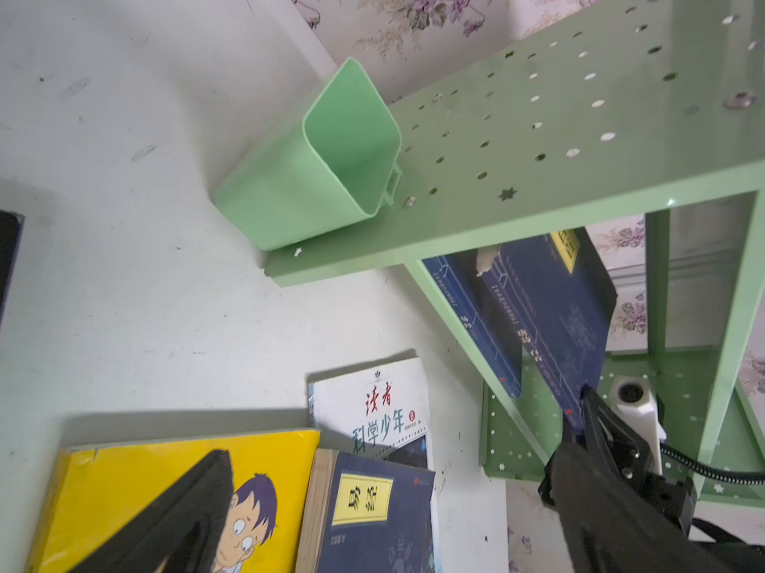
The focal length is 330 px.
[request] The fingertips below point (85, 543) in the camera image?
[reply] no
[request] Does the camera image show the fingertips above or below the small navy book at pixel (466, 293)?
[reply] below
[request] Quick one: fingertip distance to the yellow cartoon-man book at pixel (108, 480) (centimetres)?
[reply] 14.2 centimetres
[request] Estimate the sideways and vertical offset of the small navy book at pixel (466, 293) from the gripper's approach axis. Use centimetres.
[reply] 5.0 centimetres right, 2.3 centimetres down
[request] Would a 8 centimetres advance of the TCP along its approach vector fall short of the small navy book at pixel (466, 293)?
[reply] yes
